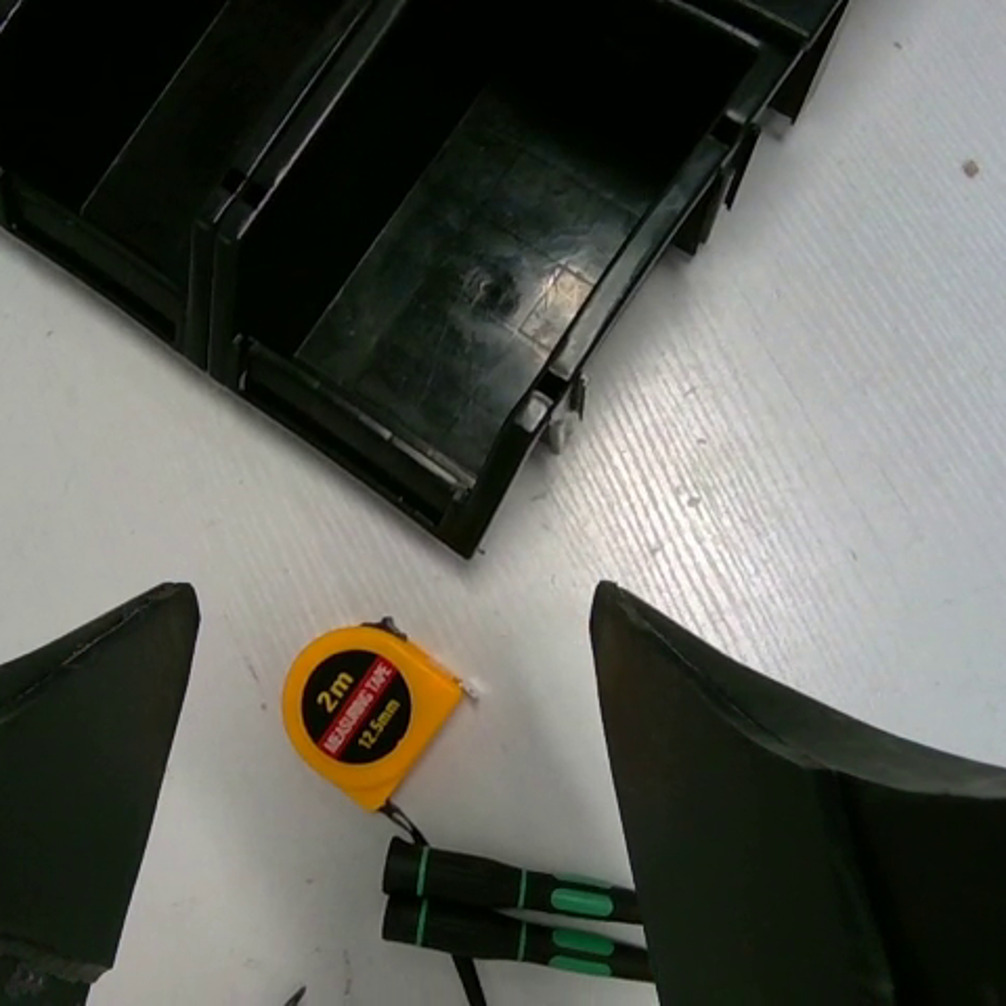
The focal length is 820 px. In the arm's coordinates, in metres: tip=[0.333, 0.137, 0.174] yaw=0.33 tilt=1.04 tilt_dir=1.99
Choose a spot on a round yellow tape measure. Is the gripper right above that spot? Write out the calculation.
Round yellow tape measure: at (365, 713)
Going straight down, the gripper lands at: (472, 624)
Error right in the image ≈ -0.036 m
Error up in the image ≈ -0.031 m
Image right, in the arm's axes = (cos(yaw), sin(yaw)) = (cos(0.33), sin(0.33)) = (0.946, 0.324)
Image up, in the arm's axes = (-sin(yaw), cos(yaw)) = (-0.324, 0.946)
Move = error right × image right + error up × image up = -0.036 × (0.946, 0.324) + (-0.031) × (-0.324, 0.946) = (-0.024, -0.041) m
Target = tip + move = (0.333, 0.137) + (-0.024, -0.041) = (0.309, 0.096) m
Length of the move = √((-0.024)² + (-0.041)²) = 0.048 m
Lined up (within 0.02 m)? 0.048 ≥ 0.02, so no
